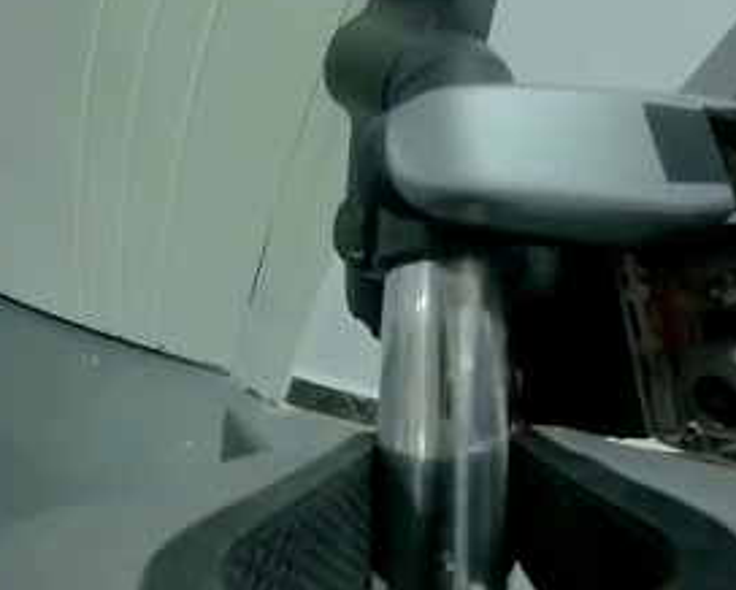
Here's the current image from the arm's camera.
How much farther off is the spot at (x=131, y=372) than the spot at (x=87, y=431)? Measure in m. Roughly is fine. Reply in plain English.
That's about 0.11 m.
How far is the spot at (x=220, y=228) from the spot at (x=307, y=242)? Measure in m. Roughly is fine. Reply in plain English.
Around 0.14 m, point to point.
What's the z-distance of the spot at (x=220, y=228) from the camera? Measure in m. Roughly is fine. Reply in plain English.
Estimated at 0.62 m.
I'd like the distance from the camera to the spot at (x=580, y=39). Measure in m. Roughly is fine. Reply in plain English.
0.43 m, roughly.
The spot at (x=269, y=410) — depth? Measure in m. Roughly is fine. Reply in plain English.
I'd say 0.81 m.
Estimate the distance between the camera and the spot at (x=220, y=450). Measure in m. Roughly is fine. Reply in plain English.
The depth is 0.71 m.
I'd like the distance from the camera to the spot at (x=307, y=242). Measure in m. Roughly is fine. Reply in plain English.
Its depth is about 0.62 m.
Measure the straight-line distance from the spot at (x=580, y=39) to the spot at (x=131, y=372). Measure in m. Roughly is fine. Reply in plain English.
0.93 m
